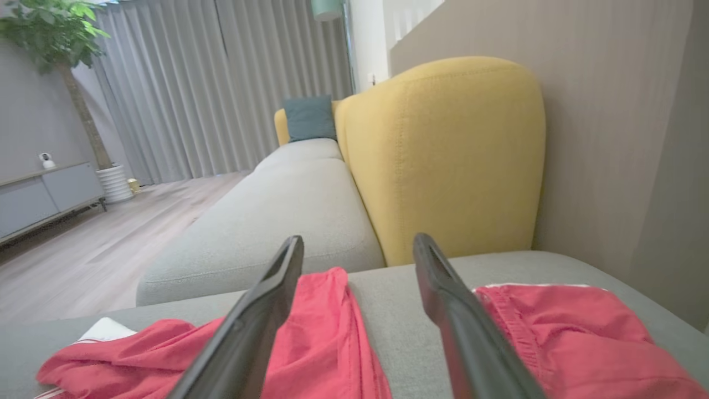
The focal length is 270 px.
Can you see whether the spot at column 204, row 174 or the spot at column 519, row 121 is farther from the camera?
The spot at column 204, row 174 is farther.

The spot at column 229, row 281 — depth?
Somewhere near 58 cm.

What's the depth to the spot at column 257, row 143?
It's 355 cm away.

